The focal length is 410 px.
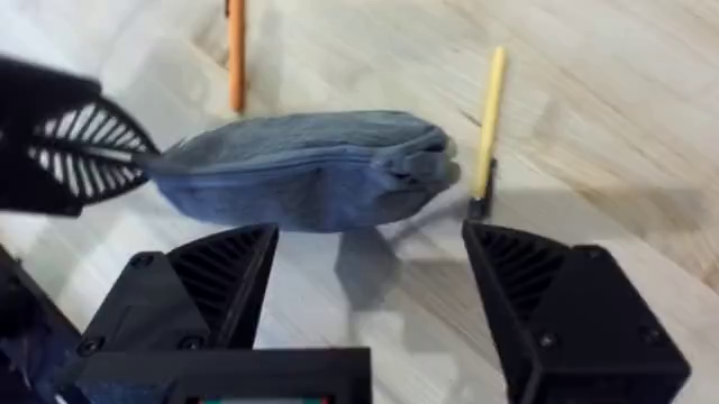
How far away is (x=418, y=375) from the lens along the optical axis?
1.044ft

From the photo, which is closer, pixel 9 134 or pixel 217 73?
pixel 9 134

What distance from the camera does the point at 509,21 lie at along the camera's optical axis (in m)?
0.306

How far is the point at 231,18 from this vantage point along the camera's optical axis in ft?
1.161

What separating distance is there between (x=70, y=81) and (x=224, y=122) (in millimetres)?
127

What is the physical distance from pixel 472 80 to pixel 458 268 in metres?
0.144

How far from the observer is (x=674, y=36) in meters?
0.280

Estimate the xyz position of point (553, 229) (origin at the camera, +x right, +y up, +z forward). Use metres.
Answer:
(0.136, -0.024, 0.296)

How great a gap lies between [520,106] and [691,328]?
0.188 metres

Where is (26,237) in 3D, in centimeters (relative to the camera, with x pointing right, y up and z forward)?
(-34.6, -4.2, 42.0)

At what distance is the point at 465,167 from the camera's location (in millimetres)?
312

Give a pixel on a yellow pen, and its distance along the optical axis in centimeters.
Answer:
(488, 112), 30.2 centimeters

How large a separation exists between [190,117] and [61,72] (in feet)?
0.418

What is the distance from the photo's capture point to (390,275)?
32.5 centimetres

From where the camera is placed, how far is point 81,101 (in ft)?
0.839

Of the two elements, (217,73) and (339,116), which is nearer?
(339,116)

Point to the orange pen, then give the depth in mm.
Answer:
(235, 56), 354 mm

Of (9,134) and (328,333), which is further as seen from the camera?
(328,333)

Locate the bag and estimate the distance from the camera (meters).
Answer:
[303, 168], 0.256 meters

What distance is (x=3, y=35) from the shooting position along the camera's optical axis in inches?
16.95
